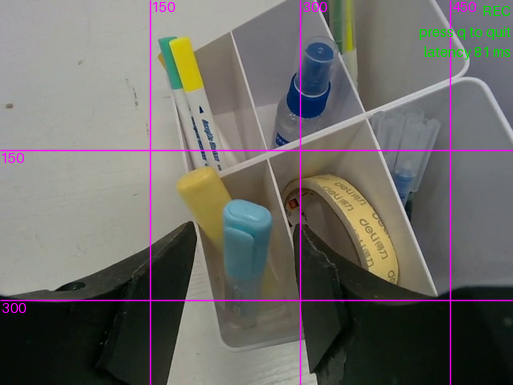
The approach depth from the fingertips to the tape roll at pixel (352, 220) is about 0.4 inches.
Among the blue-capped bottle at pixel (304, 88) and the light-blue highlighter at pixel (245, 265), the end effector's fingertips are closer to the light-blue highlighter.
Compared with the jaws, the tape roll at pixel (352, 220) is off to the right.
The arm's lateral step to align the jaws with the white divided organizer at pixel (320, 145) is 1.6 inches to the right.
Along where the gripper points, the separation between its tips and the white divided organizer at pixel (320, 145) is 1.9 inches.
